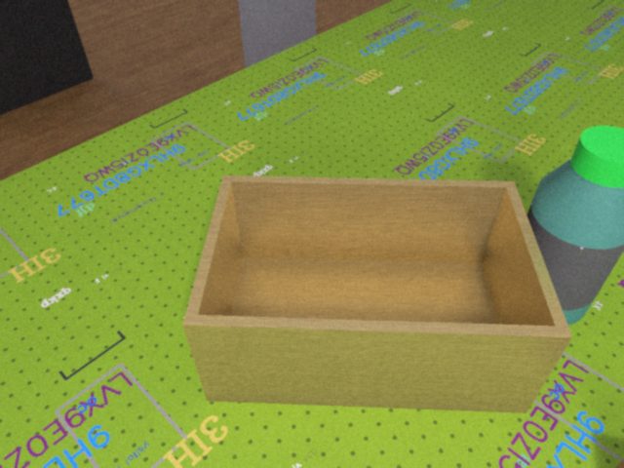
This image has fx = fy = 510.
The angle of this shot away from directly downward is 45 deg.
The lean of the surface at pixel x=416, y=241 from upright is 0 deg.
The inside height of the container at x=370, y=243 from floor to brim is 6.0 centimeters.
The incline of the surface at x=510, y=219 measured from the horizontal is 90 deg.
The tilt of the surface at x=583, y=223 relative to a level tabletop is 62 deg.
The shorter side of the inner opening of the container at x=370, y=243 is 8.9 centimeters.
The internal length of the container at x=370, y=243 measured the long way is 14.8 centimeters.
